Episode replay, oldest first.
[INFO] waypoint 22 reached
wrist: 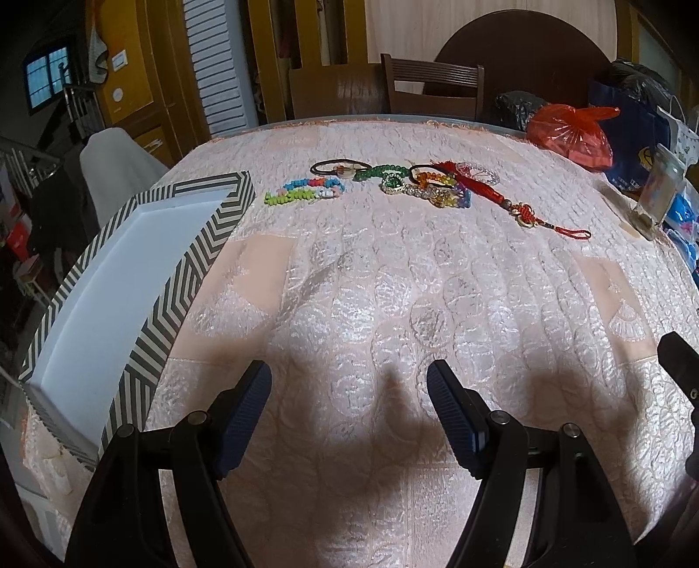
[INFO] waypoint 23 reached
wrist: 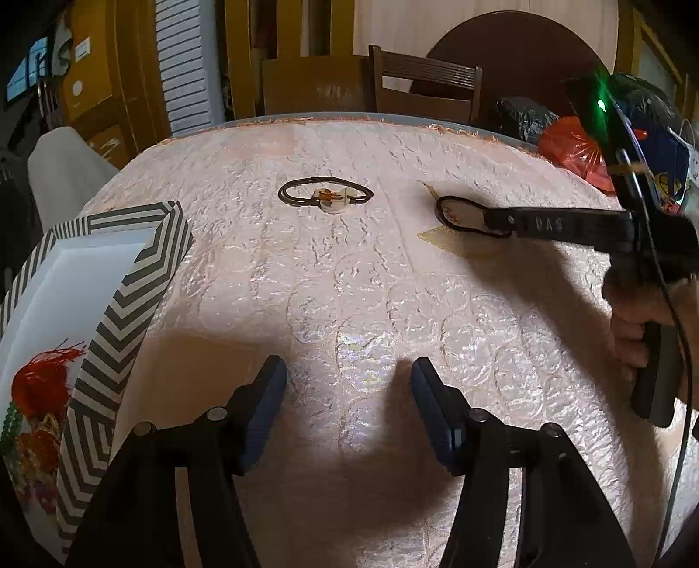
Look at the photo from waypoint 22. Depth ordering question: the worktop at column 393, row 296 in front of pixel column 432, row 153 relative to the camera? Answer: yes
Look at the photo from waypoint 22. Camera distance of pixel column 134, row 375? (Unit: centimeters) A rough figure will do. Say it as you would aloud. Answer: thirteen centimetres
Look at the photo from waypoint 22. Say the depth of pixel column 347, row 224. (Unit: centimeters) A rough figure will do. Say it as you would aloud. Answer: twenty-five centimetres
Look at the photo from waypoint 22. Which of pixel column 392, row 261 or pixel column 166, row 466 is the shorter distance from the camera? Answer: pixel column 166, row 466
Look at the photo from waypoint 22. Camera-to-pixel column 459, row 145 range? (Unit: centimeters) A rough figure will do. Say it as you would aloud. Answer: thirty-nine centimetres
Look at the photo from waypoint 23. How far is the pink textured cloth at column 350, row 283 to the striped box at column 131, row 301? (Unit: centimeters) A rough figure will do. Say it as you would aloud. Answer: thirteen centimetres
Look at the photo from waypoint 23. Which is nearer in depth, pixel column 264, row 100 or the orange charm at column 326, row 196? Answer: the orange charm at column 326, row 196
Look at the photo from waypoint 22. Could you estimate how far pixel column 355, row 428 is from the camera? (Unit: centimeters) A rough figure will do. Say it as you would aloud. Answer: fourteen centimetres
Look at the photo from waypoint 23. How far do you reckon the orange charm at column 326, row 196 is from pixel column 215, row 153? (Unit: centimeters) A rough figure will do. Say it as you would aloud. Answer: twenty-two centimetres
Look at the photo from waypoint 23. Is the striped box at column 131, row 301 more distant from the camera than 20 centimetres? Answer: no
